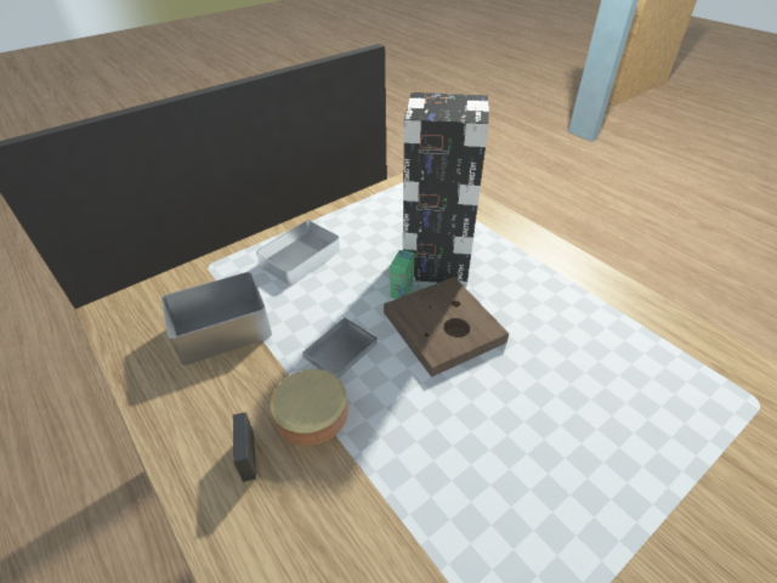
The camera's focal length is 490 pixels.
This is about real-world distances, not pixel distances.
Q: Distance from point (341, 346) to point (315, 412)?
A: Around 5 in.
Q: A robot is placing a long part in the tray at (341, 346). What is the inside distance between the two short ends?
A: Around 3 in.
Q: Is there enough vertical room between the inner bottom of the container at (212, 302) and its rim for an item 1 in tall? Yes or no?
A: Yes.
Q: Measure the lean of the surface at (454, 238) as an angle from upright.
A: Around 0 degrees.
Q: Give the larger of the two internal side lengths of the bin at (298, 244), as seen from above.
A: Around 4 in.
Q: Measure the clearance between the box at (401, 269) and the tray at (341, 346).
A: Around 3 in.
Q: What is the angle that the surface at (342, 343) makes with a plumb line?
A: Around 90 degrees.
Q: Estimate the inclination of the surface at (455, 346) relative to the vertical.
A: Around 90 degrees.
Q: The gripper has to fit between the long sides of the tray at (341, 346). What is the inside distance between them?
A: Around 2 in.
